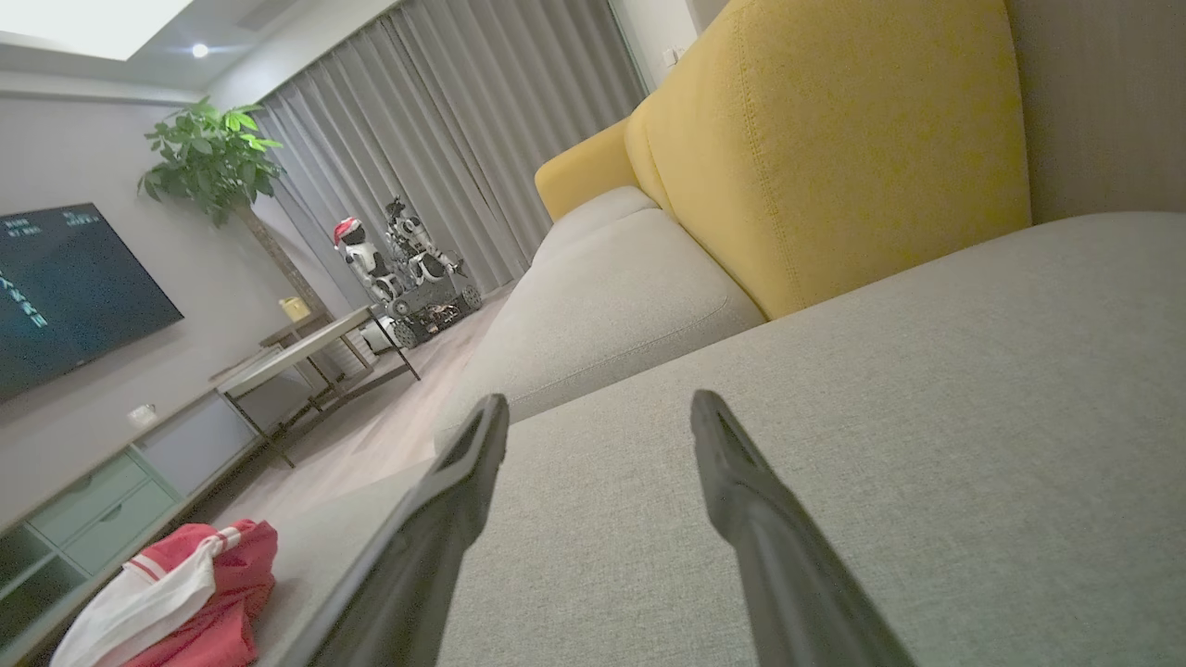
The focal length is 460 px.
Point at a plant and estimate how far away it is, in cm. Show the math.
Location: (209, 153)
Opposite edges: (149, 197), (259, 133)
Size in the image = √((259 − 149)² + (197 − 133)²) = 127 px
Physical size ≈ 75.7 cm
Depth = focal length × physical size / size in the image = 460 × 75.7 / 127 = 274.2 cm
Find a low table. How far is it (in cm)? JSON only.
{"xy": [307, 347], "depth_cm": 202.4}
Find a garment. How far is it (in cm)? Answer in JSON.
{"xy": [184, 593], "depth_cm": 34.8}
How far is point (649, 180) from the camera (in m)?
1.817
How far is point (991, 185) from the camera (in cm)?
49.1
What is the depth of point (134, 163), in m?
2.590
